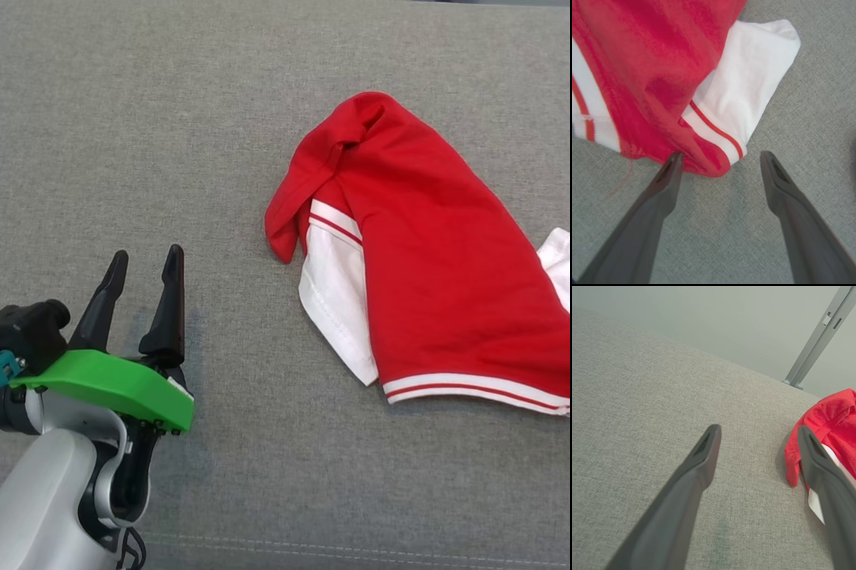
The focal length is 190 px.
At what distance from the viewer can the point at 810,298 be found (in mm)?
492

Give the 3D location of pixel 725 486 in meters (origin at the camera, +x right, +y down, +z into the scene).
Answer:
(0.011, 0.055, 0.186)

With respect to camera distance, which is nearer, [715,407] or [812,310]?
[715,407]

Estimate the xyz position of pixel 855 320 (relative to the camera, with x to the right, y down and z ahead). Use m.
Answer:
(0.434, -0.338, 0.506)

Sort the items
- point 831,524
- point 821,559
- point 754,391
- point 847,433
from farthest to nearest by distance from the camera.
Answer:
point 754,391 > point 847,433 > point 821,559 > point 831,524

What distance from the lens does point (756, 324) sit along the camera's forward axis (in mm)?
563

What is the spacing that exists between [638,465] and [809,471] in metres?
0.146

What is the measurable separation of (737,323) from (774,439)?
46.7 cm

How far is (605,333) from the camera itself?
30.7 cm

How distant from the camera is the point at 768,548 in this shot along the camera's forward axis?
0.519 ft

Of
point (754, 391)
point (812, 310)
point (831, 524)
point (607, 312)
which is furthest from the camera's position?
point (607, 312)

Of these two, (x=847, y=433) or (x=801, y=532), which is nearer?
(x=801, y=532)

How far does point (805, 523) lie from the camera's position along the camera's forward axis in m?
0.177

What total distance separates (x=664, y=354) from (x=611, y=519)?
0.240 m

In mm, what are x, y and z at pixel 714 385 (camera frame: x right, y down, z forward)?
(1, -63, 286)

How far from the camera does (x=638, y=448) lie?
0.190 meters

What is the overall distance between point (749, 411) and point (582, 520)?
20.1 centimetres

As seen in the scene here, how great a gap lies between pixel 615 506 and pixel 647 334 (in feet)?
0.953

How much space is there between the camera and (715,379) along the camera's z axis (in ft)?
0.977

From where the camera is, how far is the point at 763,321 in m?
0.554

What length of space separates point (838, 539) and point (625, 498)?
0.150 meters

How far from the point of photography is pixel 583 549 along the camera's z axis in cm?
13.8
